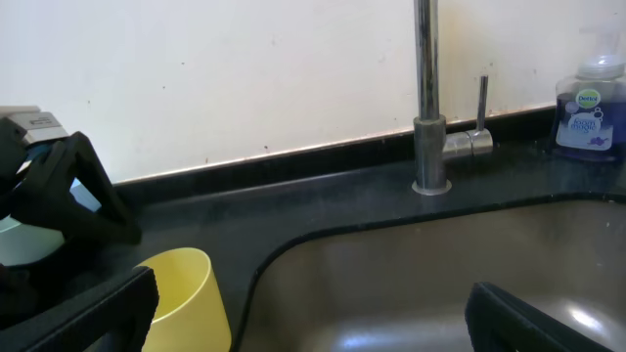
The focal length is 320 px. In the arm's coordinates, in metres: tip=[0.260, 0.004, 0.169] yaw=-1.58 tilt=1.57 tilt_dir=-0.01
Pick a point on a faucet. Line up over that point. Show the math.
Faucet: at (440, 147)
Spot straight below the gripper: below the image
Error right in the image ≈ 0.126 m
Error up in the image ≈ 0.288 m
Image right, in the arm's axes = (cos(yaw), sin(yaw)) = (cos(-1.58), sin(-1.58)) = (-0.009, -1.000)
Image up, in the arm's axes = (-sin(yaw), cos(yaw)) = (1.000, -0.009)
Move = error right · image right + error up · image up = 0.126 · (-0.009, -1.000) + 0.288 · (1.000, -0.009) = (0.287, -0.129) m
New position = tip + move = (0.260, 0.004) + (0.287, -0.129) = (0.547, -0.125) m
Distance to move = √(0.287² + (-0.129)²) = 0.315 m
Already lined up (within 0.02 m)? 0.315 ≥ 0.02, so no
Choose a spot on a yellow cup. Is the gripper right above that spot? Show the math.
Yellow cup: at (190, 323)
Spot straight below the gripper: below the image
Error right in the image ≈ -0.103 m
Error up in the image ≈ 0.066 m
Image right, in the arm's axes = (cos(yaw), sin(yaw)) = (cos(-1.58), sin(-1.58)) = (-0.009, -1.000)
Image up, in the arm's axes = (-sin(yaw), cos(yaw)) = (1.000, -0.009)
Move = error right · image right + error up · image up = -0.103 · (-0.009, -1.000) + 0.066 · (1.000, -0.009) = (0.067, 0.102) m
New position = tip + move = (0.260, 0.004) + (0.067, 0.102) = (0.327, 0.106) m
Distance to move = √(0.067² + 0.102²) = 0.122 m
Lined up (within 0.02 m)? 0.122 ≥ 0.02, so no
